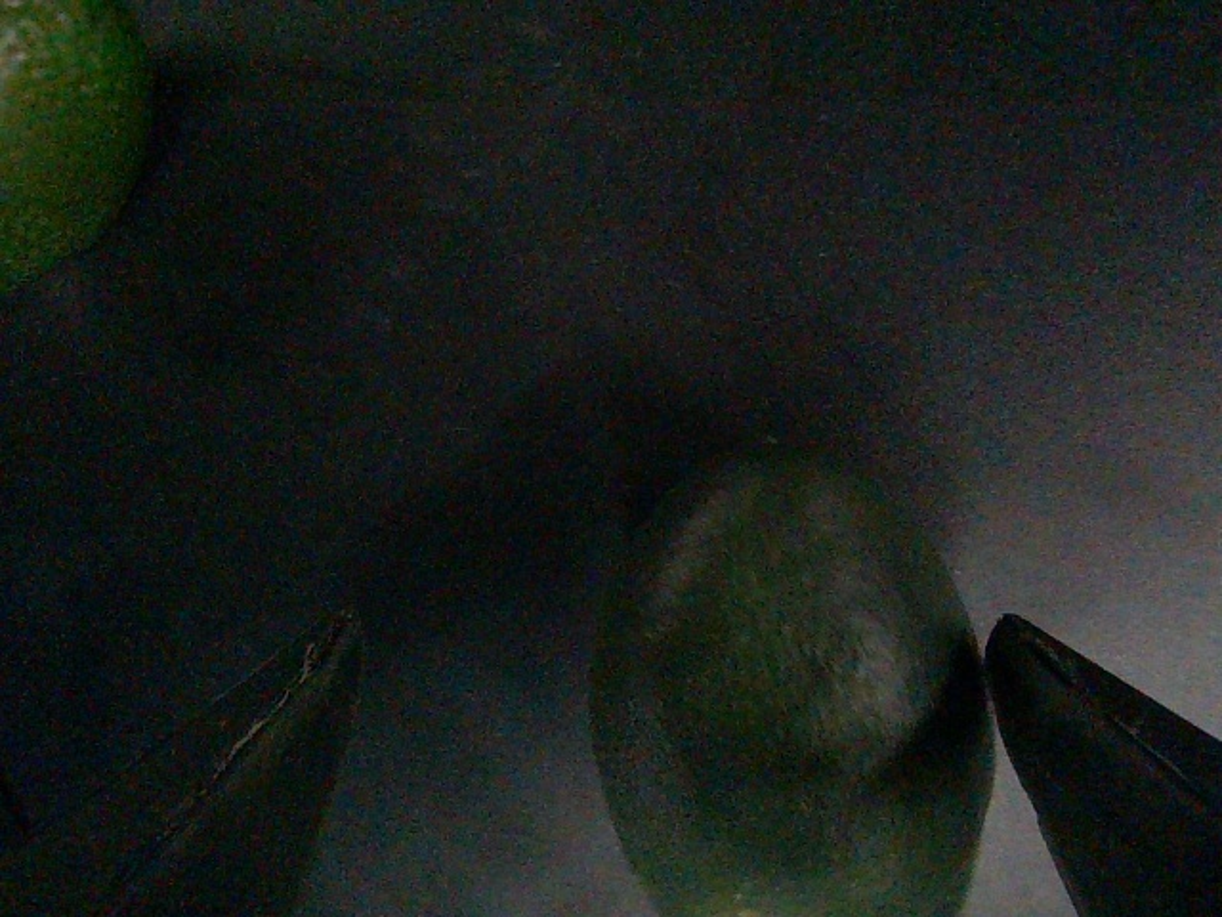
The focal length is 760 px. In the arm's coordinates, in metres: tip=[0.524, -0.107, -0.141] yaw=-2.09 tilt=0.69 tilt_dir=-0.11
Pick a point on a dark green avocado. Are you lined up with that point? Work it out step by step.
Dark green avocado: at (793, 690)
Where the gripper would land if it went straight down: (671, 637)
Error right in the image ≈ 0.017 m
Error up in the image ≈ -0.003 m
Image right, in the arm's axes = (cos(yaw), sin(yaw)) = (cos(-2.09), sin(-2.09)) = (-0.496, -0.868)
Image up, in the arm's axes = (-sin(yaw), cos(yaw)) = (0.868, -0.496)
Move = error right × image right + error up × image up = 0.017 × (-0.496, -0.868) + (-0.003) × (0.868, -0.496) = (-0.011, -0.013) m
Goal = tip + move = (0.524, -0.107) + (-0.011, -0.013) = (0.513, -0.120) m
Distance to move = √((-0.011)² + (-0.013)²) = 0.017 m
Lined up (within 0.02 m)? 0.017 < 0.02, so yes
